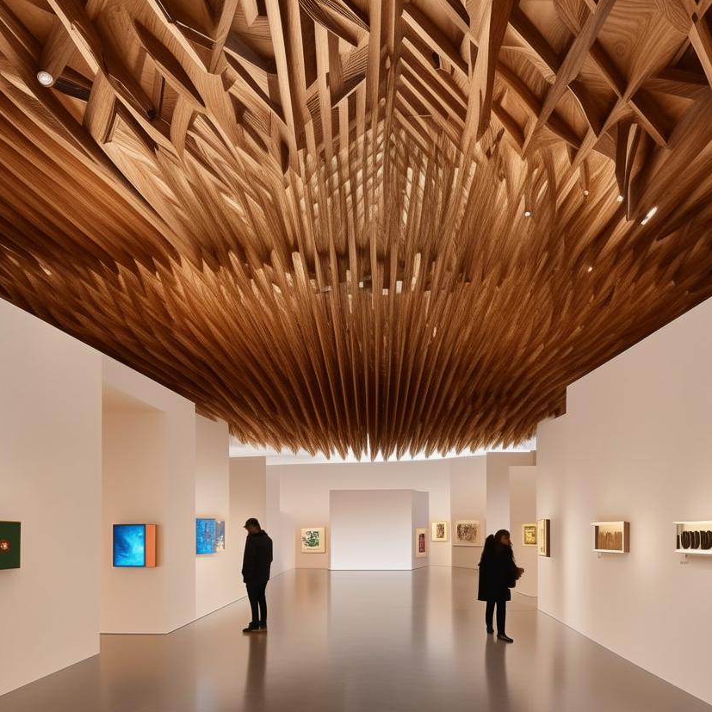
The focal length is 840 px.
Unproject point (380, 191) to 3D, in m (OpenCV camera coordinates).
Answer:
(0.22, -1.49, 7.54)

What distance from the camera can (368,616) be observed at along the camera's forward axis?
11532 mm

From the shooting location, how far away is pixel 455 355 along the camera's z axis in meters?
13.4

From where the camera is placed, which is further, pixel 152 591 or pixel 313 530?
pixel 313 530

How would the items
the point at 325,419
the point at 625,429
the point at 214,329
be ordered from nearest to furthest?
the point at 625,429
the point at 214,329
the point at 325,419

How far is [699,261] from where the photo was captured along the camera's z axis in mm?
9268

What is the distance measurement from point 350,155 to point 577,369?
8.95 m

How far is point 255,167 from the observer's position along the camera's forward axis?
6618 mm

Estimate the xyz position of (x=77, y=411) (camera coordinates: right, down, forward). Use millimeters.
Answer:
(-2552, 503, 7750)

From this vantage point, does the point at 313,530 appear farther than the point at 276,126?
Yes

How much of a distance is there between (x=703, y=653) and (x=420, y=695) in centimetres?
211

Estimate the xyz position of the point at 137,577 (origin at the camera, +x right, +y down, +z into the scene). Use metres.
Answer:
(-2.51, 2.54, 9.72)

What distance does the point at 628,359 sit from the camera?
8.03 metres

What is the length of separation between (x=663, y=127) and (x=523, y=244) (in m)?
2.80

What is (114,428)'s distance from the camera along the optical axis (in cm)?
978

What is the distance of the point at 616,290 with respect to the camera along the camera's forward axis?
33.3 ft

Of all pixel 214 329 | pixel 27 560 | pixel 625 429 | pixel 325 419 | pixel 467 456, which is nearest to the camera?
pixel 27 560

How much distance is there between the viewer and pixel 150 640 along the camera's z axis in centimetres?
906

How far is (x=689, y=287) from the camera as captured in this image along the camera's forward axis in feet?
33.9

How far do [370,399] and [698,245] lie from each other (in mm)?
9009

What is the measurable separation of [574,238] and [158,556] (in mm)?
5756

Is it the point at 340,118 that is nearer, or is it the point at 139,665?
the point at 340,118

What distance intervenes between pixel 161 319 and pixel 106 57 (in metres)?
6.50
